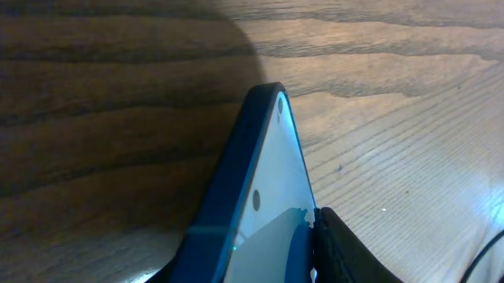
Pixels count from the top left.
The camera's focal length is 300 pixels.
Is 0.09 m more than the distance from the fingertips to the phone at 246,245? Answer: yes
